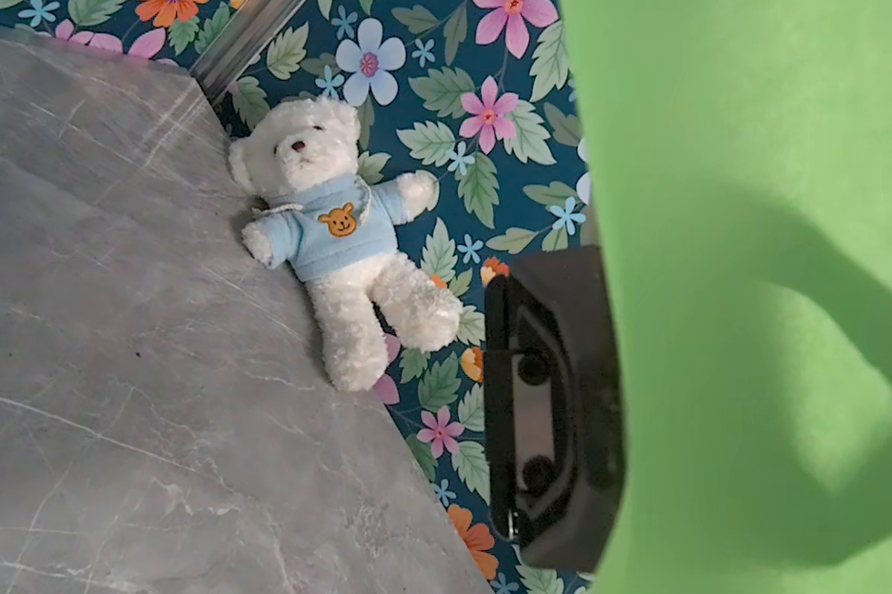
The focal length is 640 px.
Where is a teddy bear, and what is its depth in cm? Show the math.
Location: (326, 224)
Endpoints: (274, 107), (428, 350)
Apparent span = √((428 - 274)² + (350 - 107)²) = 288 px
True span ≈ 30.5 cm
Distance = focal length · true span / apparent span = 640 · 30.5 / 288 = 67.8 cm
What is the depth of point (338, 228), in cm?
68.9
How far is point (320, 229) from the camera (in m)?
0.687
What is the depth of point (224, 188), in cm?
69.5
